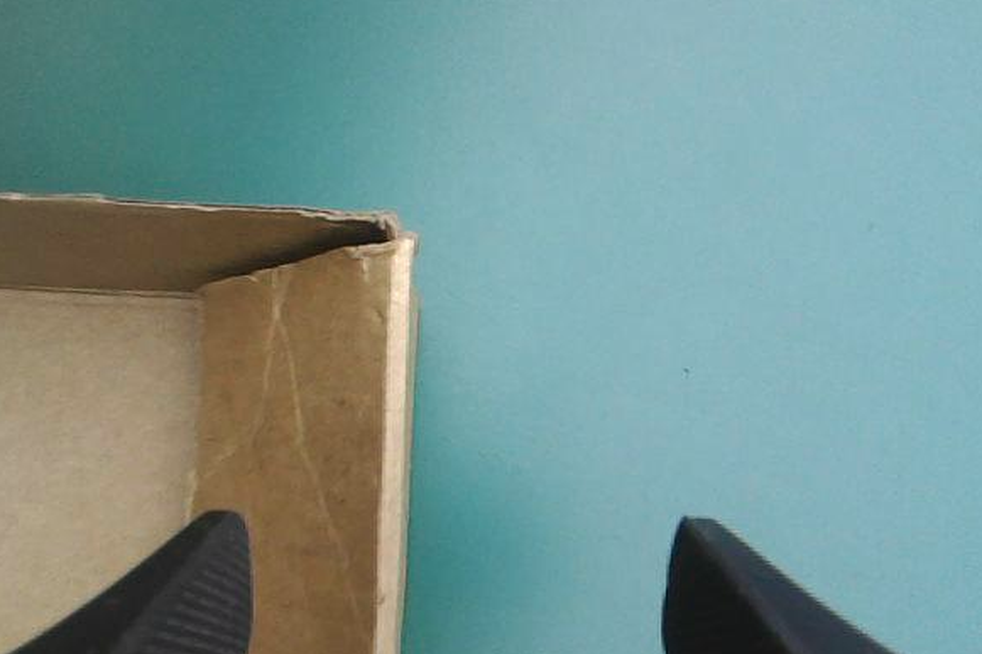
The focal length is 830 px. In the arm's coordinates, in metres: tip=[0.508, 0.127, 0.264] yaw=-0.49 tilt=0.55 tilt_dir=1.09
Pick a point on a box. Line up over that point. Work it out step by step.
Box: pixel (134, 367)
Where the gripper would land: (450, 537)
Offset right in the image ~ -0.114 m
Offset up in the image ~ 0.057 m
Image right, in the arm's axes = (cos(yaw), sin(yaw)) = (cos(-0.49), sin(-0.49)) = (0.882, -0.471)
Image up, in the arm's axes = (-sin(yaw), cos(yaw)) = (0.471, 0.882)
Move = offset right * image right + offset up * image up = -0.114 * (0.882, -0.471) + 0.057 * (0.471, 0.882) = (-0.074, 0.104) m
New position = tip + move = (0.508, 0.127) + (-0.074, 0.104) = (0.434, 0.231) m
Distance to move = sqrt((-0.074)**2 + 0.104**2) = 0.128 m
Lined up before the move (within 0.02 m)? 0.128 >= 0.02, so no
